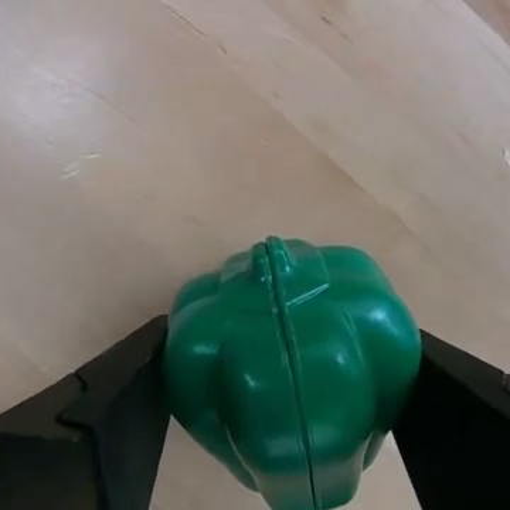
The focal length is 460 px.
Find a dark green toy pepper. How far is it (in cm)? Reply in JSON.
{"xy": [292, 359], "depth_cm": 7.5}
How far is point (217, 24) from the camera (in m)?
0.105
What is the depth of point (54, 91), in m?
0.110
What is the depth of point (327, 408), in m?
0.074
